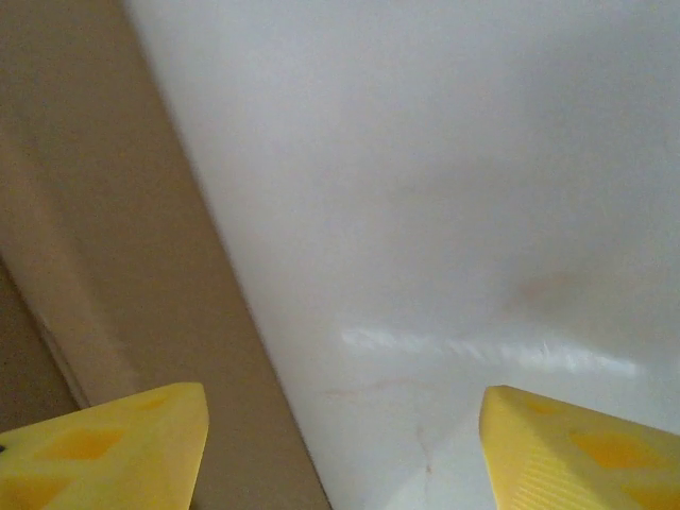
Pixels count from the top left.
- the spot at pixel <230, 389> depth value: 15.6 cm
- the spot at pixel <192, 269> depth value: 15.0 cm
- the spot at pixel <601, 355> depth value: 10.5 cm
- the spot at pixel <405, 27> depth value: 10.1 cm
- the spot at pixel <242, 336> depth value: 15.9 cm
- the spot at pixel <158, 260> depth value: 14.4 cm
